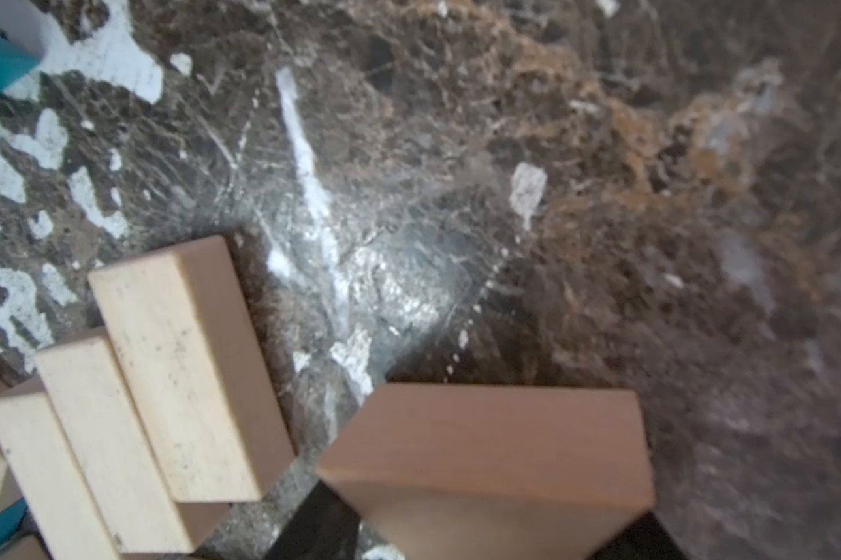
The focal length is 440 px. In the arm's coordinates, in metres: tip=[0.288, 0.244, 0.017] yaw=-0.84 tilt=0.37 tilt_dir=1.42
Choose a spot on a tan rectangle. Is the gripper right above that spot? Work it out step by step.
Tan rectangle: at (152, 523)
Going straight down, the gripper lands at: (479, 450)
Error right in the image ≈ -0.088 m
Error up in the image ≈ -0.028 m
Image right, in the arm's axes = (cos(yaw), sin(yaw)) = (cos(-0.84), sin(-0.84)) = (0.667, -0.745)
Image up, in the arm's axes = (-sin(yaw), cos(yaw)) = (0.745, 0.667)
Move = error right × image right + error up × image up = -0.088 × (0.667, -0.745) + (-0.028) × (0.745, 0.667) = (-0.080, 0.047) m
Target = tip + move = (0.288, 0.244) + (-0.080, 0.047) = (0.208, 0.291) m
Length of the move = √((-0.080)² + 0.047²) = 0.093 m
Lined up (within 0.02 m)? 0.093 ≥ 0.02, so no
